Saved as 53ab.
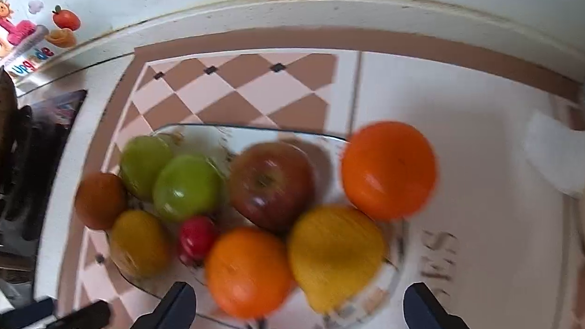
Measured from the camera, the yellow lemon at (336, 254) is 16.0 cm away.
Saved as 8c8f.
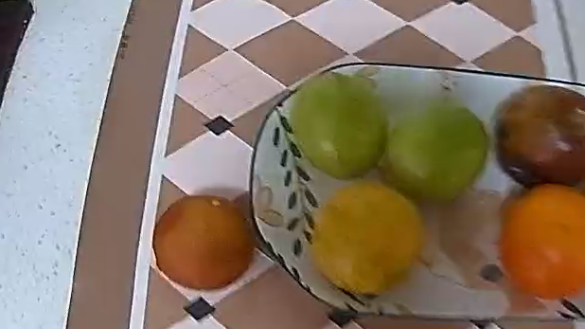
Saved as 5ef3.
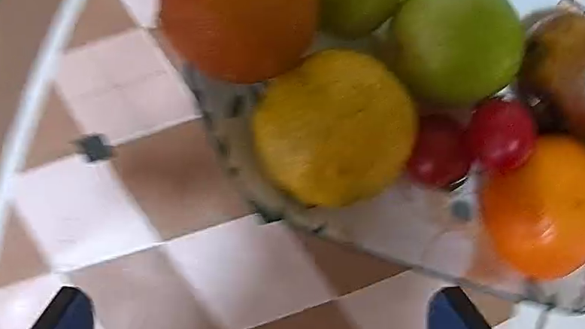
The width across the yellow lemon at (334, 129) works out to 5.9 cm.
